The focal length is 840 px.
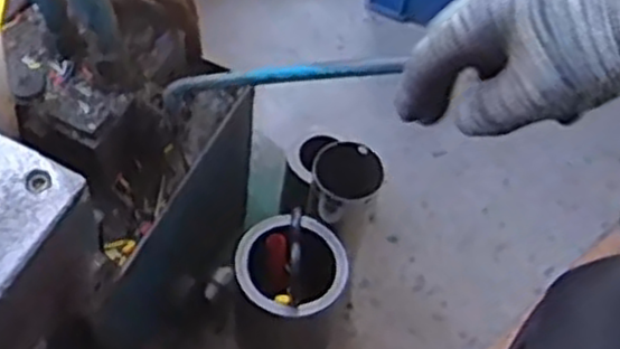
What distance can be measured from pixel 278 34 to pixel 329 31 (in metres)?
0.083

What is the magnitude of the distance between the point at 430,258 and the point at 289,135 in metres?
0.257

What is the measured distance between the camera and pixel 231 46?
1.320m

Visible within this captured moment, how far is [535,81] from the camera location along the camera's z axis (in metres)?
0.391

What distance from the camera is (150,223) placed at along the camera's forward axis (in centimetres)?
80.9

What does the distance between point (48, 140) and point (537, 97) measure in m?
0.486

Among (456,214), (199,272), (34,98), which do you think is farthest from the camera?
(456,214)

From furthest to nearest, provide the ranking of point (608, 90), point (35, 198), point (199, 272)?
point (199, 272) → point (35, 198) → point (608, 90)

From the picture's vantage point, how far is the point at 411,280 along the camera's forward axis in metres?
1.098

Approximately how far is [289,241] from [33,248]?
13.84 inches

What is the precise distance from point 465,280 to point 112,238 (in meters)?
0.521

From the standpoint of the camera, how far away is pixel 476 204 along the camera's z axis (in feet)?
3.782

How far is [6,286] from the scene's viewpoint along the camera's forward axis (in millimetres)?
555

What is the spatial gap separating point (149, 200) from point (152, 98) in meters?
0.108

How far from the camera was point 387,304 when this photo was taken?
3.539 ft

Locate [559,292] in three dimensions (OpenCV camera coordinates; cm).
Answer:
(16.9, 8.1, 59.3)

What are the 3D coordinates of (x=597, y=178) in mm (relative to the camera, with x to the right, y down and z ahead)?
(398, 7, 1230)

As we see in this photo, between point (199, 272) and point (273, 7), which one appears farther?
point (273, 7)

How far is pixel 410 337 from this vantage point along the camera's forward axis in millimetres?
1054

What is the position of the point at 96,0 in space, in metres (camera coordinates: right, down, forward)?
(-0.178, -0.145, 0.693)

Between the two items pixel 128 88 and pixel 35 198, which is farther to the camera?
pixel 128 88

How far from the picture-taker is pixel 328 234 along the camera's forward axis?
911 millimetres

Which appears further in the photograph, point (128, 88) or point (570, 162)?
point (570, 162)
